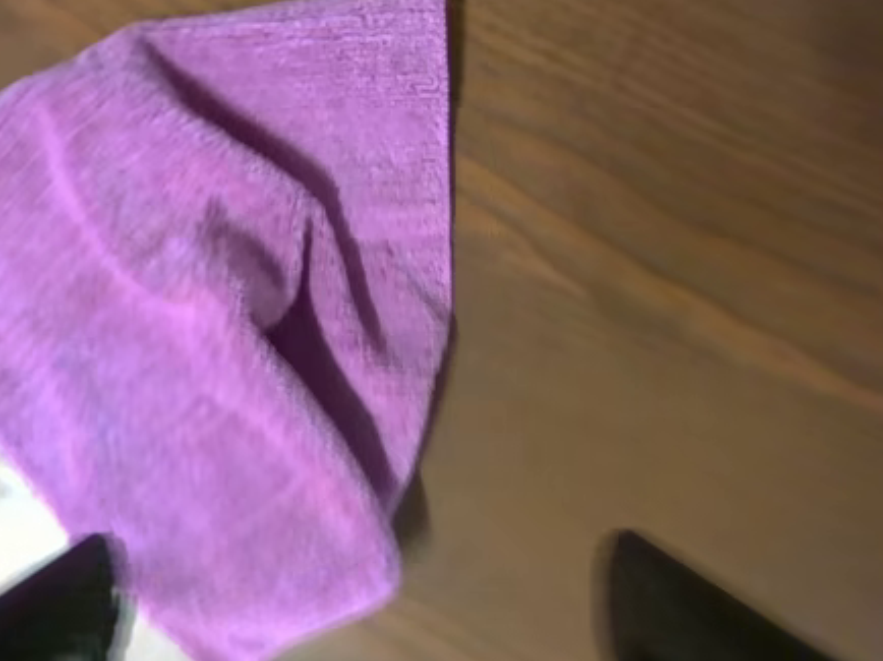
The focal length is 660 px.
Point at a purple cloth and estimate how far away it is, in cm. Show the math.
Location: (147, 265)
Edges: (39, 492), (446, 71)
Span in pixels = √((446 − 39)² + (492 − 71)²) = 586 px
True span ≈ 25.5 cm
Depth = focal length × true span ÷ span in pixels = 660 × 25.5 ÷ 586 = 28.7 cm
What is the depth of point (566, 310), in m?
0.28
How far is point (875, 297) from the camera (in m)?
0.27
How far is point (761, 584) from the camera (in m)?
0.28
